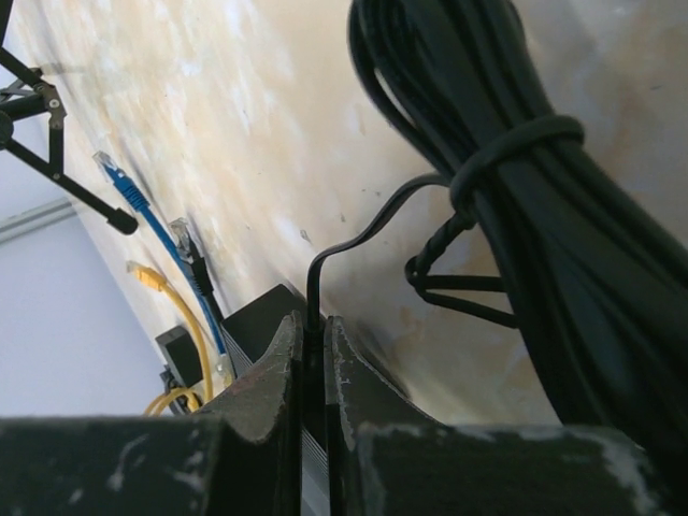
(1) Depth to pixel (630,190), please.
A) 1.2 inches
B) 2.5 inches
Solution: B) 2.5 inches
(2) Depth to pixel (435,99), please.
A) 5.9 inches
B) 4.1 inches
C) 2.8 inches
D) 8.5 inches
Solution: C) 2.8 inches
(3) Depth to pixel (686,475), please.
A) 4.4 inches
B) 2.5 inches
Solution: B) 2.5 inches
